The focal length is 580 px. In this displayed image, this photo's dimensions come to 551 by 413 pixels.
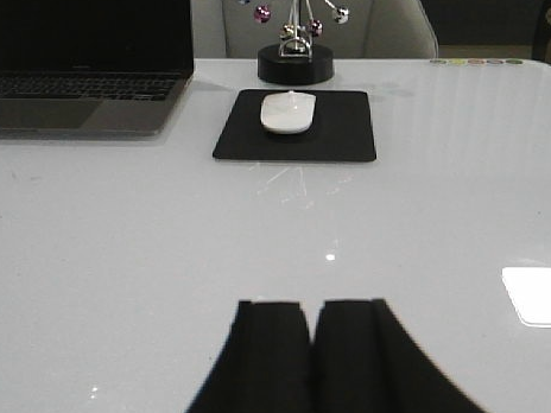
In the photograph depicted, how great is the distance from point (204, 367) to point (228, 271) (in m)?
0.09

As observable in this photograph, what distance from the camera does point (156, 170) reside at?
1.844ft

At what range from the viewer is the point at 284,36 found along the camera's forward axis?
782 millimetres

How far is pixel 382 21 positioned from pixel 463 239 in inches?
24.00

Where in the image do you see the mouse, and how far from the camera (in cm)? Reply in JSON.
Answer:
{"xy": [291, 112], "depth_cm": 62.5}

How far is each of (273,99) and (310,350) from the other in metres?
0.57

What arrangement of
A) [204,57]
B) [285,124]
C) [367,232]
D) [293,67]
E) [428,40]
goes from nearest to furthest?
[367,232] → [285,124] → [293,67] → [428,40] → [204,57]

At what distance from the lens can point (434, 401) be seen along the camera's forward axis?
0.08 meters

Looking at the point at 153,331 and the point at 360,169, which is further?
the point at 360,169

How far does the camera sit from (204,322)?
1.234ft

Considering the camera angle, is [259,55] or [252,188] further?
[259,55]

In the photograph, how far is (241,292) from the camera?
0.40 metres

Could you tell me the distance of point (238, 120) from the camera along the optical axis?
0.67m

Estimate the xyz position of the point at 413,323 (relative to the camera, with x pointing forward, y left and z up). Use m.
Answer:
(0.370, -0.088, -0.074)

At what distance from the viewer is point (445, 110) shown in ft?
2.25

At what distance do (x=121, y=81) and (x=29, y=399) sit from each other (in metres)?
0.51

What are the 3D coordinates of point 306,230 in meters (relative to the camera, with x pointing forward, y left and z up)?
(0.465, -0.025, -0.019)

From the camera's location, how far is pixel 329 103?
70.8cm
